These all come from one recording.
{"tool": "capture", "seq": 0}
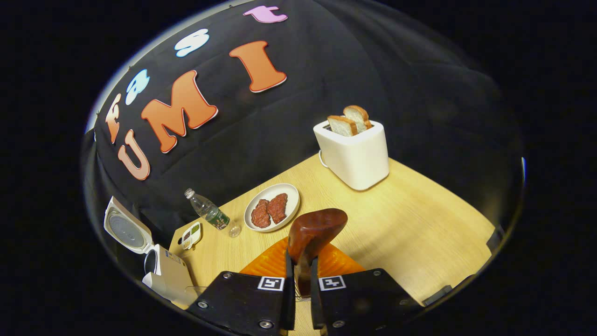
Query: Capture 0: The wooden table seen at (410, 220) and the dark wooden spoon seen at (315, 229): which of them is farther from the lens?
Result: the wooden table
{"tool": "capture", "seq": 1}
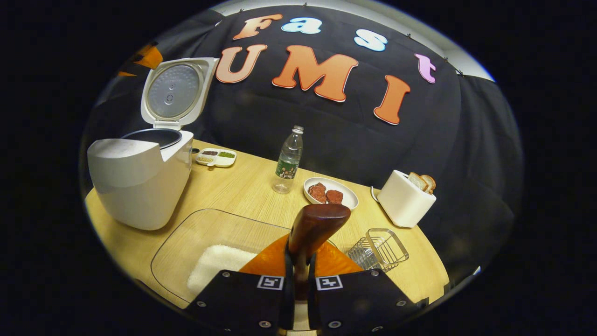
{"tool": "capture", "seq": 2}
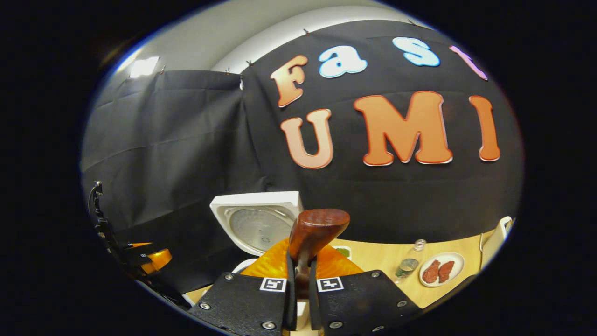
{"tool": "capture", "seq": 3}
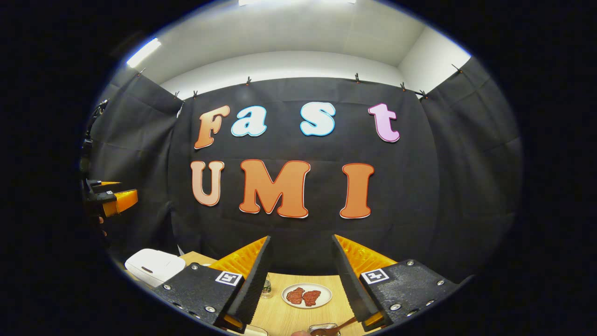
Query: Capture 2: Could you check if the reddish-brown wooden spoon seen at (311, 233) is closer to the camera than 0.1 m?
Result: yep
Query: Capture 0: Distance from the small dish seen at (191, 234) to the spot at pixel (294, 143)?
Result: 0.697 m
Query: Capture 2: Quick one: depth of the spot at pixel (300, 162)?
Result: 0.795 m
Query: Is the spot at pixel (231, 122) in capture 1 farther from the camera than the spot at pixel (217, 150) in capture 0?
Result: yep
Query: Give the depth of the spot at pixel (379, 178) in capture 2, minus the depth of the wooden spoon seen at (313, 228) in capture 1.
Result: 0.480 m
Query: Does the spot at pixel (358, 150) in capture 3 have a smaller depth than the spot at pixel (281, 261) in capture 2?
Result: nope
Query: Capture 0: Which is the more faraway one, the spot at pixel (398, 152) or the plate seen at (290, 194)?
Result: the spot at pixel (398, 152)
